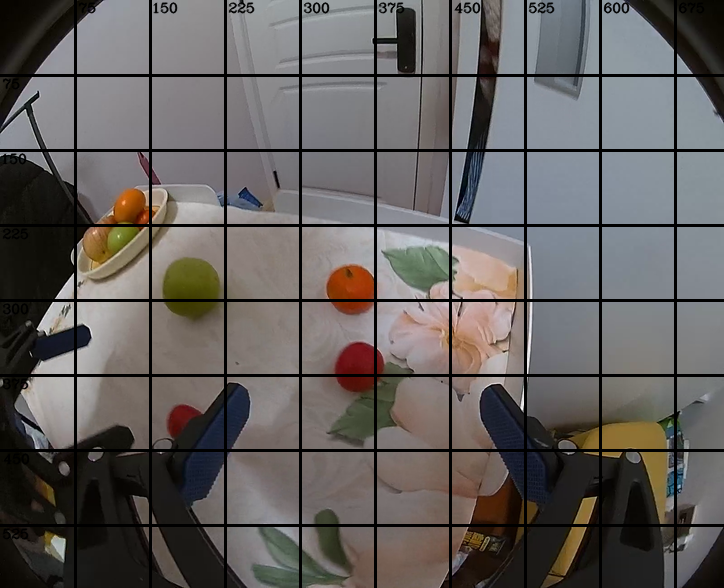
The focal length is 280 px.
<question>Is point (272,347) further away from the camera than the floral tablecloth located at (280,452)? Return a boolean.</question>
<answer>True</answer>
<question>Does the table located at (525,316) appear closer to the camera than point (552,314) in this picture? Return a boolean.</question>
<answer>True</answer>
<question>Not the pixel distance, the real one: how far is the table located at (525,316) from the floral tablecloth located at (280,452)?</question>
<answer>Just about 191 millimetres.</answer>
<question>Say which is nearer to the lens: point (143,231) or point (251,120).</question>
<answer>Point (143,231), I think.</answer>
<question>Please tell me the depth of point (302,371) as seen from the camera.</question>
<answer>It's 194 millimetres away.</answer>
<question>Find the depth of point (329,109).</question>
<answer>Maybe 932 millimetres.</answer>
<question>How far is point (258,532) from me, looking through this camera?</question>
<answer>I'd estimate 124 millimetres.</answer>
